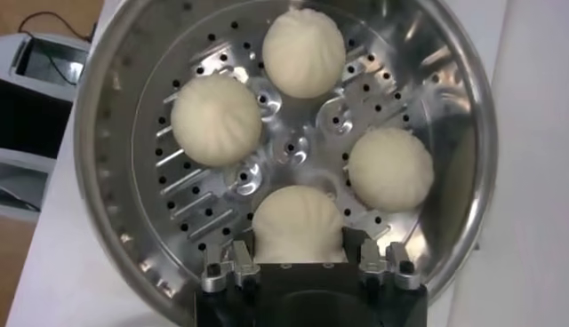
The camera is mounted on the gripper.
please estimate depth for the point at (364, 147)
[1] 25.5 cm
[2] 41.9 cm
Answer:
[1] 25.5 cm
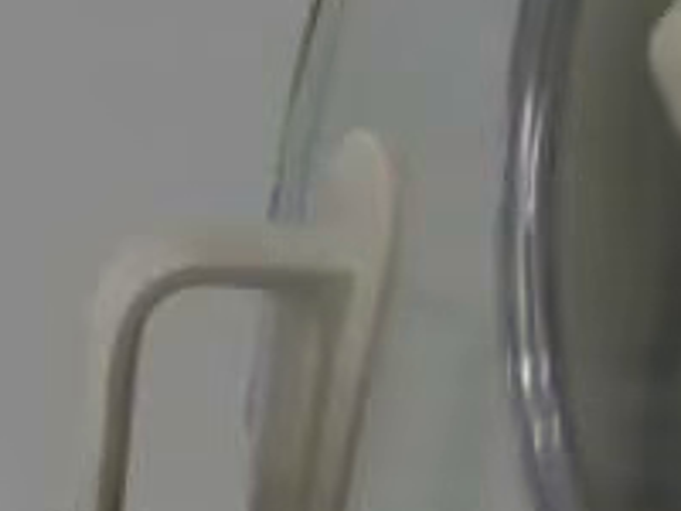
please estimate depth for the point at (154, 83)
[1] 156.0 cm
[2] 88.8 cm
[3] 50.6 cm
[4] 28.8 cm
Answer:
[3] 50.6 cm
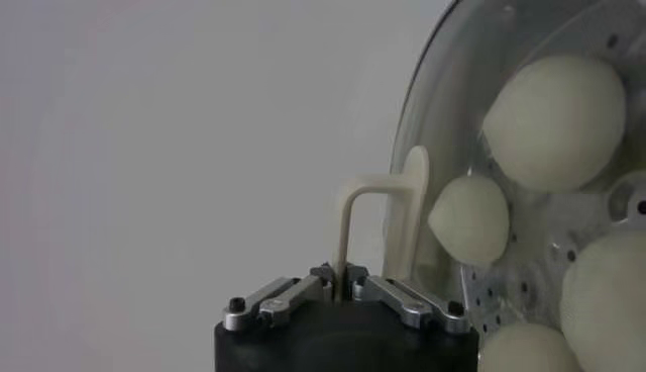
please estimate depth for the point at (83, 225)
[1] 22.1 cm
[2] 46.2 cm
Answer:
[2] 46.2 cm
